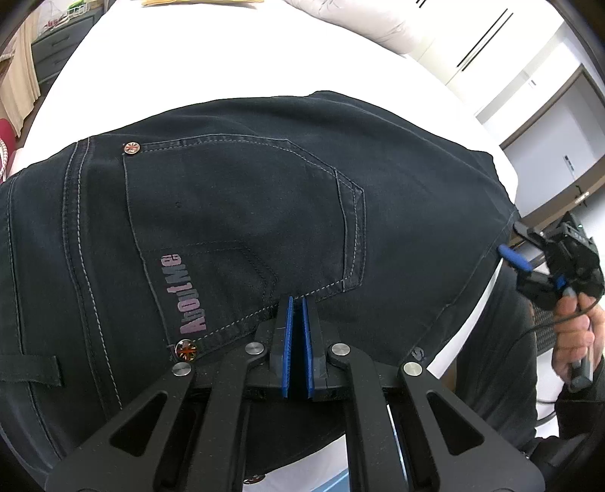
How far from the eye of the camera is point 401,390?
6.2cm

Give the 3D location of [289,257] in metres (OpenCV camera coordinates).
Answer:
(-0.005, 0.008, 0.141)

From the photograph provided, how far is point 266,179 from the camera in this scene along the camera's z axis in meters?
0.148

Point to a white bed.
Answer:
(188,56)

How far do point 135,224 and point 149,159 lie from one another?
4.7 cm

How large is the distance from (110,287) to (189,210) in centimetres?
6.5

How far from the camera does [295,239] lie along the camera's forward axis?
0.473 feet

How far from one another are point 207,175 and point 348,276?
0.111 meters

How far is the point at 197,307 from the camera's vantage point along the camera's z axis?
116 millimetres

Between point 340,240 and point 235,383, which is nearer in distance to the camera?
point 235,383

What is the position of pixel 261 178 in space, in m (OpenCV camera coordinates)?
(-0.023, -0.043, 0.147)

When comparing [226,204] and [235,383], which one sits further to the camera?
[226,204]

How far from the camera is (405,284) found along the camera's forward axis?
16.2 centimetres

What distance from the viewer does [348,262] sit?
0.154m

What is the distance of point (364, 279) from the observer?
0.154 m

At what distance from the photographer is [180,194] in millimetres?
126

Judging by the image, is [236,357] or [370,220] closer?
[236,357]

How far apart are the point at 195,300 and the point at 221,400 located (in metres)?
0.073

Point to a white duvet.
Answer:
[359, 22]

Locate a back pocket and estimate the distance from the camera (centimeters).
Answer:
[242, 235], 13.4 centimeters
